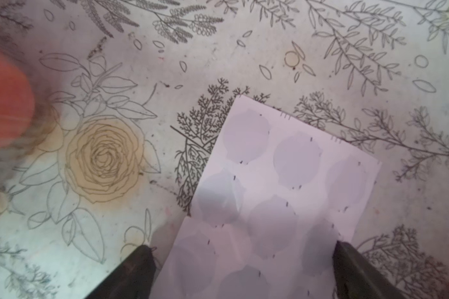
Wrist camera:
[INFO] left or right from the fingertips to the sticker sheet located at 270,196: Right
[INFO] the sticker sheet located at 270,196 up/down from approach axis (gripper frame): 1.9 cm up
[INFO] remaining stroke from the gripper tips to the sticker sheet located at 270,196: 1.7 cm
